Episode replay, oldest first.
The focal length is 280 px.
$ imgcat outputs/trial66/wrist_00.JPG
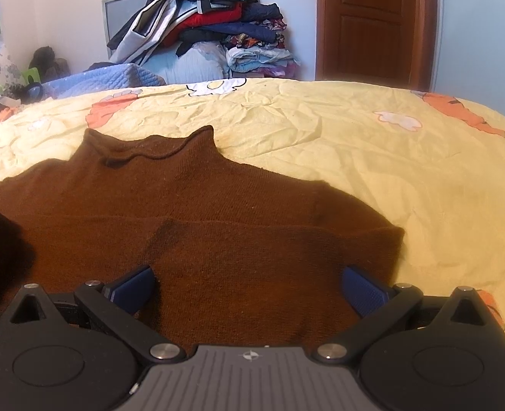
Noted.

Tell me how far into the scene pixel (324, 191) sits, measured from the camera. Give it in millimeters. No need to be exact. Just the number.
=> 193
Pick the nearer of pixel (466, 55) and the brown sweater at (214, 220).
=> brown sweater at (214, 220)
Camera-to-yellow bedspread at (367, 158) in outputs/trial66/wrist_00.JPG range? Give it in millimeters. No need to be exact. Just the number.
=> 240
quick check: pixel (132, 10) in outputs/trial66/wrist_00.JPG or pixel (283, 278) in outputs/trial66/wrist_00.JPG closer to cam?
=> pixel (283, 278) in outputs/trial66/wrist_00.JPG
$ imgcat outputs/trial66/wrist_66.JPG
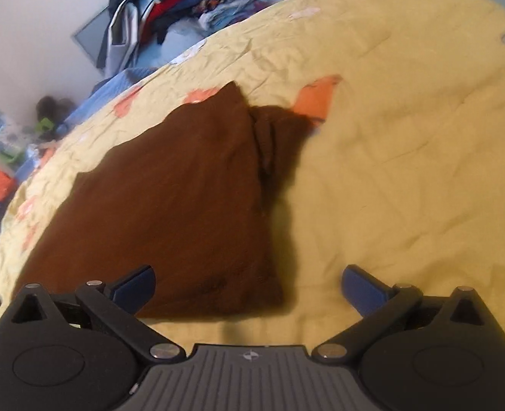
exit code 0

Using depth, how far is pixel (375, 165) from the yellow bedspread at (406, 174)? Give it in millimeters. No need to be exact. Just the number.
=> 23
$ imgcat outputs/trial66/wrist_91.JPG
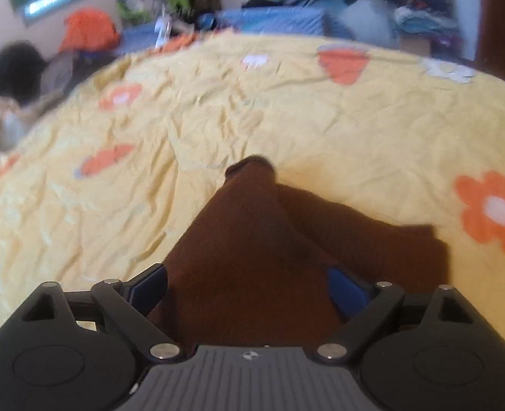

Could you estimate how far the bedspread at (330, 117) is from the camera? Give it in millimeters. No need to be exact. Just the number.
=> 297
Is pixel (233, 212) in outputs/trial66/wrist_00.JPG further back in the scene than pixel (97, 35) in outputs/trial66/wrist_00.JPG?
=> no
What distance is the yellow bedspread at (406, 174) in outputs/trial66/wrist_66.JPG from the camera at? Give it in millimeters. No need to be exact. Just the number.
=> 157
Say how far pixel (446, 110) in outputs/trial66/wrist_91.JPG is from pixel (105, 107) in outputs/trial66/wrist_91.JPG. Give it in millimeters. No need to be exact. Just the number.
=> 531
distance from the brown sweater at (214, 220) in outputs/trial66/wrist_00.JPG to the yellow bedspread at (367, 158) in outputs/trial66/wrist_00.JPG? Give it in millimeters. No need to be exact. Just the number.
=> 150
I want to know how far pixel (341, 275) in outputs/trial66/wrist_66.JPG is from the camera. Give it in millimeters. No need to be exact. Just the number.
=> 144
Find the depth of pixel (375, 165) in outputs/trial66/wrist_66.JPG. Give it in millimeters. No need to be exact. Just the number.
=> 173
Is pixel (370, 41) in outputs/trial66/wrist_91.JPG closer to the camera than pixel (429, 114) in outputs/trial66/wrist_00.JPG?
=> no
